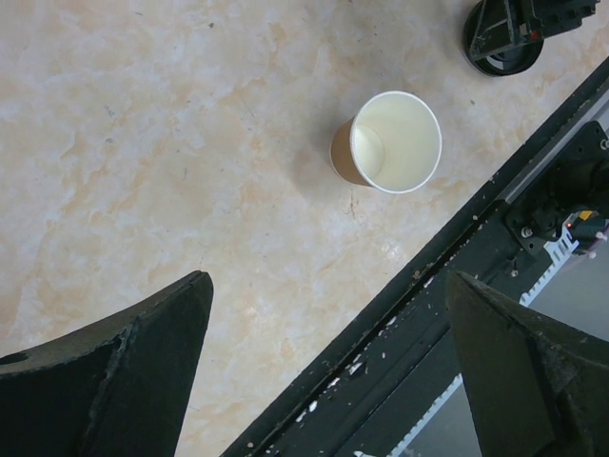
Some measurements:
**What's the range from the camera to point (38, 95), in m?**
0.357 m

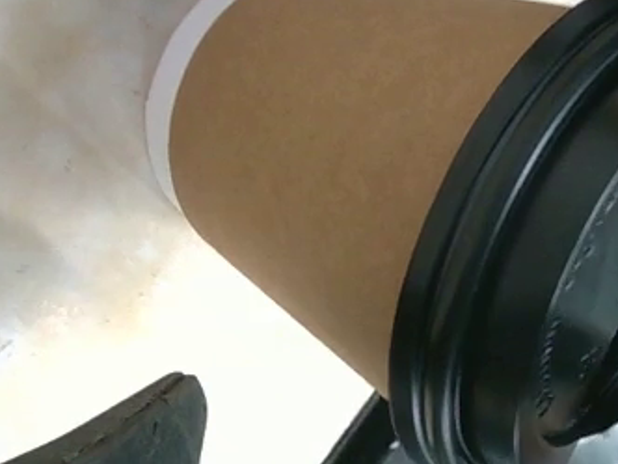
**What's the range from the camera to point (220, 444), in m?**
0.231 m

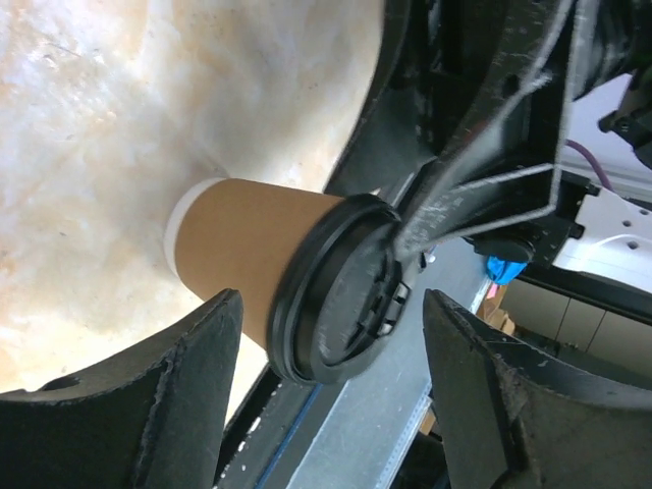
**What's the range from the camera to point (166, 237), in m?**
0.221 m

